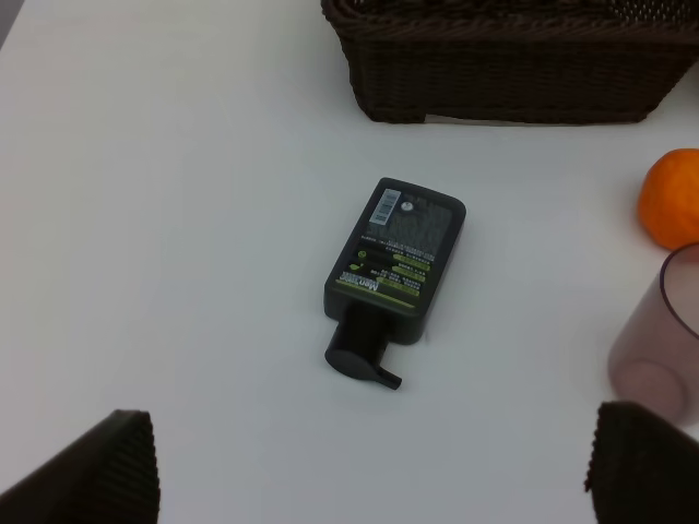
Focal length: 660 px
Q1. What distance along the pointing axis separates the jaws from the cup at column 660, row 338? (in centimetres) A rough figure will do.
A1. 20 centimetres

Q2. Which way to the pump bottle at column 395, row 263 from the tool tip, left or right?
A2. Right

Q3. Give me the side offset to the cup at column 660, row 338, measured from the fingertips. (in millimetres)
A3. 156 millimetres to the right

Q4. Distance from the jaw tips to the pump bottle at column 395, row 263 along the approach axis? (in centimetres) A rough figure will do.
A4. 28 centimetres

